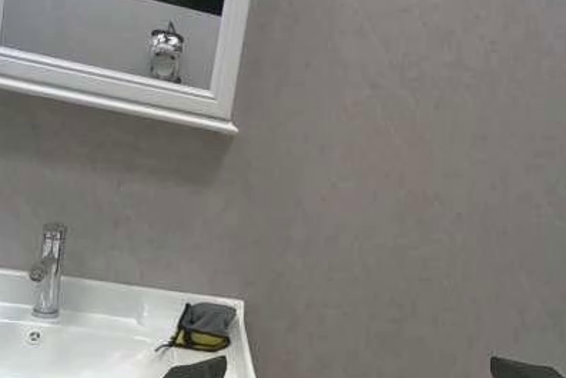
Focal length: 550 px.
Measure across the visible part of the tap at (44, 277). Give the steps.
Physical size ≈ 19.0 cm
Endpoints: (41, 317), (50, 222)
Size in pixels = √((50 - 41)² + (317 - 222)²) = 95 px
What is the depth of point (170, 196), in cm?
115.0
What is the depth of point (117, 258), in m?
1.149
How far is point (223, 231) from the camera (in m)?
1.183
